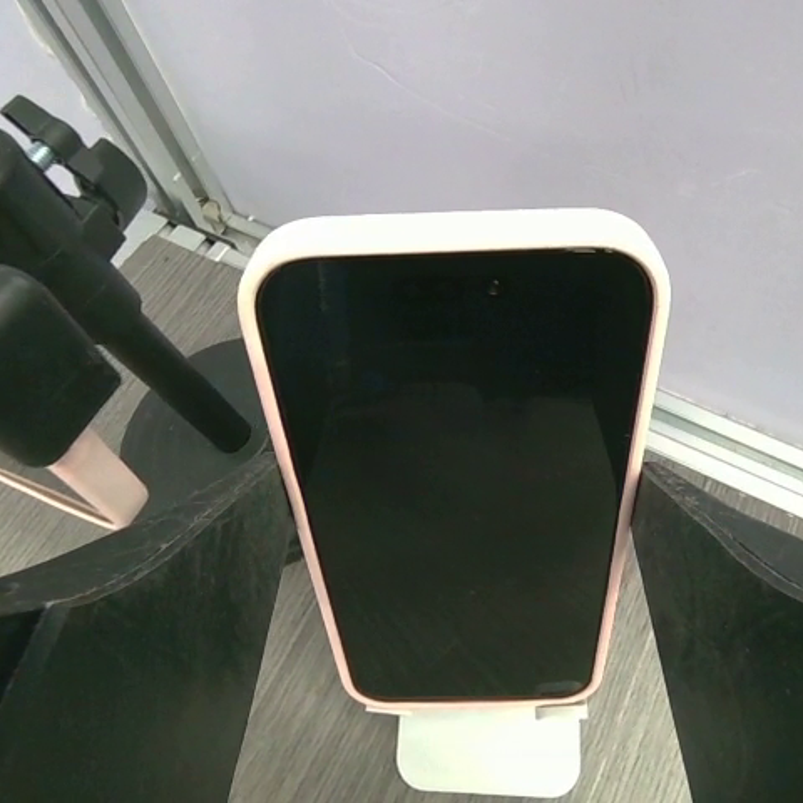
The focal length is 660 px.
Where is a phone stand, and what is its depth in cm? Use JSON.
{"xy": [470, 751], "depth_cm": 23.4}
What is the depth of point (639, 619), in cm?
25.9
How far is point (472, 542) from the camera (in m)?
0.15
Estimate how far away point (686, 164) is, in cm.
22.8
